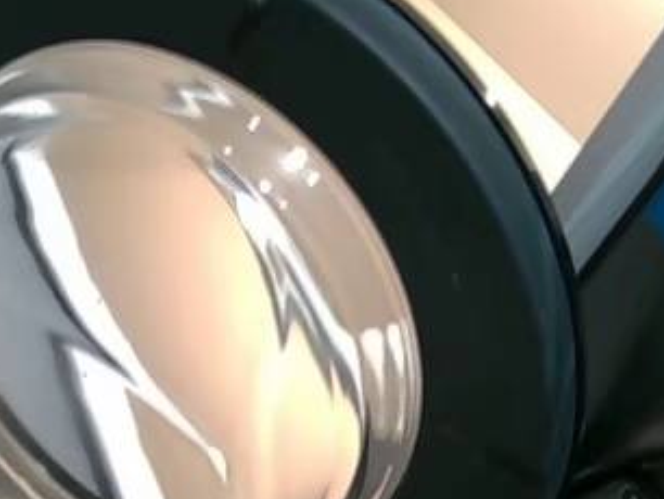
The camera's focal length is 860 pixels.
Which is nearer to the camera, would you say: point [309, 350] or point [465, 29]?
[A] point [465, 29] [B] point [309, 350]
[B] point [309, 350]
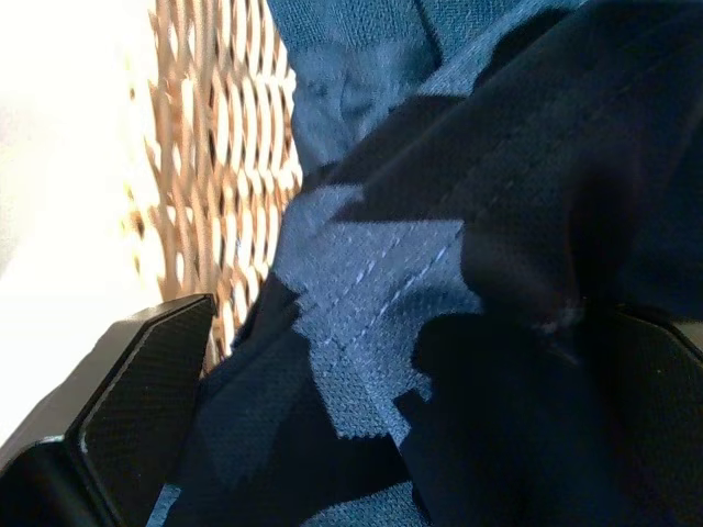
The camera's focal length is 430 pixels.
Which is nearer to the camera, would you say: point [118, 486] or point [182, 453]?
[A] point [118, 486] [B] point [182, 453]
[A] point [118, 486]
